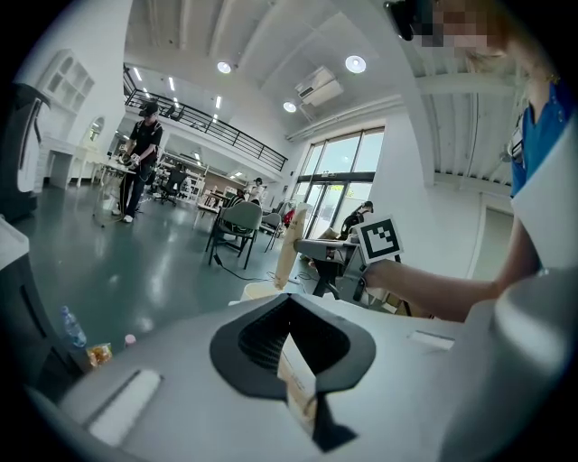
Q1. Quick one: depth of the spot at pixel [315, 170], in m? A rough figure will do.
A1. The distance from the camera to the spot at pixel [315, 170] comes out to 5.1 m.

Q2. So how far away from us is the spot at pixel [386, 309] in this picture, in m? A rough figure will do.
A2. From the viewpoint of this photo, the spot at pixel [386, 309] is 1.9 m away.

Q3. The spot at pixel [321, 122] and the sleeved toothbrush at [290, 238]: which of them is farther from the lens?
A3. Between the spot at pixel [321, 122] and the sleeved toothbrush at [290, 238], the greater distance from the camera belongs to the spot at pixel [321, 122].

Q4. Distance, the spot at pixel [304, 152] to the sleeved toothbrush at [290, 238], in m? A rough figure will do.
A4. The actual distance between the spot at pixel [304, 152] and the sleeved toothbrush at [290, 238] is close to 6.3 m.

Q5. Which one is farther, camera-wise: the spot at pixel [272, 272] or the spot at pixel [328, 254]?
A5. When the spot at pixel [272, 272] and the spot at pixel [328, 254] are compared by camera distance, the farther is the spot at pixel [272, 272].

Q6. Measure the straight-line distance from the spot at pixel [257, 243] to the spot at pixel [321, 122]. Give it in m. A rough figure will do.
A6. The segment joining the spot at pixel [257, 243] and the spot at pixel [321, 122] has a length of 5.0 m.

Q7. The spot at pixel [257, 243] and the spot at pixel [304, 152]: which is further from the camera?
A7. Of the spot at pixel [257, 243] and the spot at pixel [304, 152], the one farther from the camera is the spot at pixel [304, 152].

